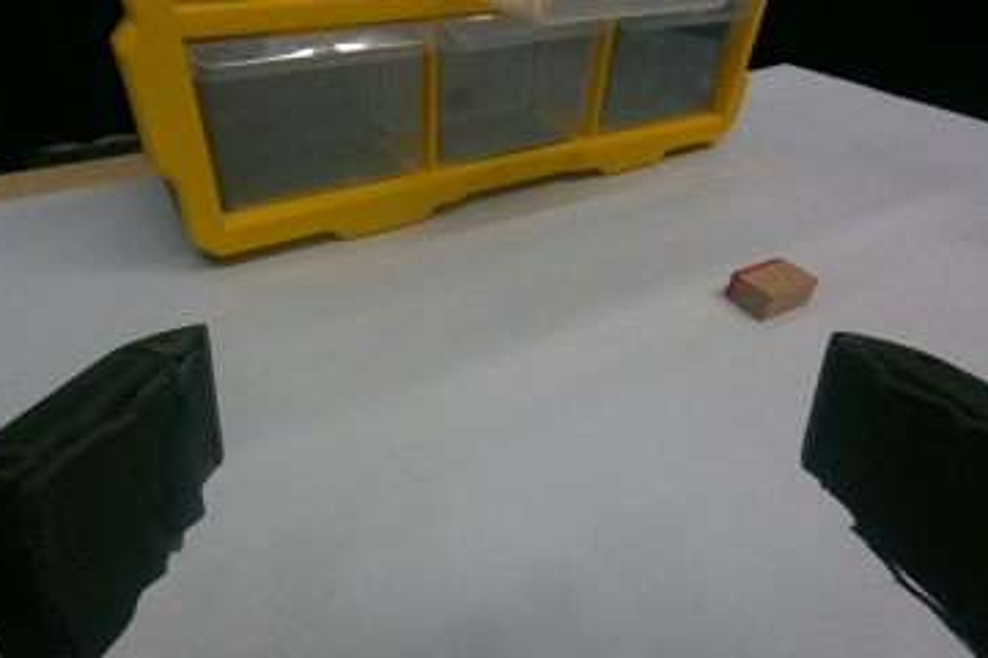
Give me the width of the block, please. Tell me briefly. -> Somewhere near 3.7 cm.
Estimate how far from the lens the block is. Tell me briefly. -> Approximately 28.5 cm.
